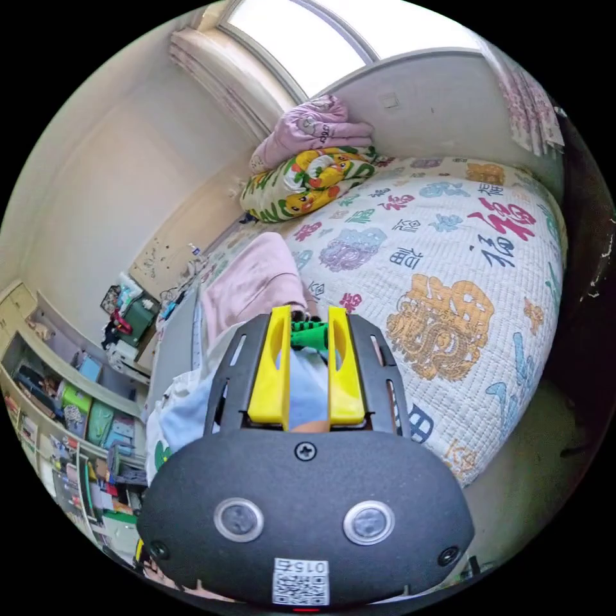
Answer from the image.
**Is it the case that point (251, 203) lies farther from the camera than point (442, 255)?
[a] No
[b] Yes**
b

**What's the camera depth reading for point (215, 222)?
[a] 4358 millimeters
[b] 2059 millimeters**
b

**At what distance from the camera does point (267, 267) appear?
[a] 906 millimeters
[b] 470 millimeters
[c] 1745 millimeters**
b

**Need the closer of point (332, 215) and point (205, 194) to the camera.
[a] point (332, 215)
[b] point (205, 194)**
a

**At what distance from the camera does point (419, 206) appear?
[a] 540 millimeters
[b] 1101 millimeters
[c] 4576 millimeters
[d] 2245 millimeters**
a

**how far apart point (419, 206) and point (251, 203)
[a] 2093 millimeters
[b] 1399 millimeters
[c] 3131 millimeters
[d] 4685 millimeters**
b

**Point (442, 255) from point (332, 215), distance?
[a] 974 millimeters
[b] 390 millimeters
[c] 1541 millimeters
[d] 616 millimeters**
d

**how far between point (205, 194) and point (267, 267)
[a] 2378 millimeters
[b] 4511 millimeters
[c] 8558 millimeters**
a

